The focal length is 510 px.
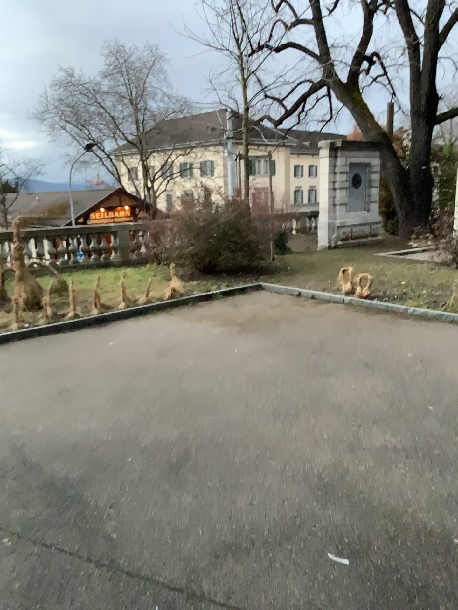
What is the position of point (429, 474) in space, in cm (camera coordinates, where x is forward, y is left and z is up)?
(273, -108, -95)

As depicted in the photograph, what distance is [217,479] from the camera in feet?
9.08

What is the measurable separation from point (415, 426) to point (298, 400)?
33.5 inches

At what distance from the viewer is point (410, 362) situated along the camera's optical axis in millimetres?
4457

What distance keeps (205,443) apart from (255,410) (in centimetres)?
59

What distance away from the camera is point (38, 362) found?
193 inches

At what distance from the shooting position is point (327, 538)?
2266 mm

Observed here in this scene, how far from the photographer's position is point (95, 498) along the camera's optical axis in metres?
2.63

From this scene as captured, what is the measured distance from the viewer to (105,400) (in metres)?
3.91

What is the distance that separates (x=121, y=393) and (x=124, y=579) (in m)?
2.07

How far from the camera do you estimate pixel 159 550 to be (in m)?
2.22

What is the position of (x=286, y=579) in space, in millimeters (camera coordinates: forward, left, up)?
(2031, -233, -1124)

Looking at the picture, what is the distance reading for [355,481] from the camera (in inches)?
106

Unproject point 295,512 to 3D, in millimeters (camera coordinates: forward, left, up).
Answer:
(2453, -327, -1035)

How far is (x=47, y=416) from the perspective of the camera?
3.66 metres

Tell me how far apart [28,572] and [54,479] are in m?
0.73
